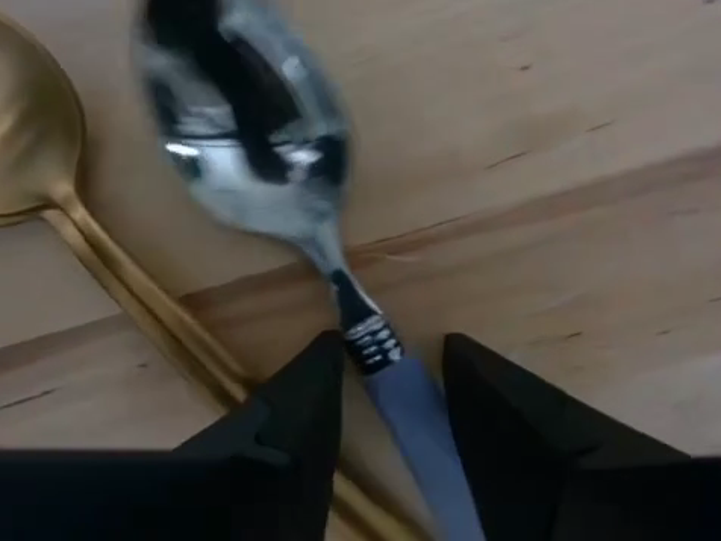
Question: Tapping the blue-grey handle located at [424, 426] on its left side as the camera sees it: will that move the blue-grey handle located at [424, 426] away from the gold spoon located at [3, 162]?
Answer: yes

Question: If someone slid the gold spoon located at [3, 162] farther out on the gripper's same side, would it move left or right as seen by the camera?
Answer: left

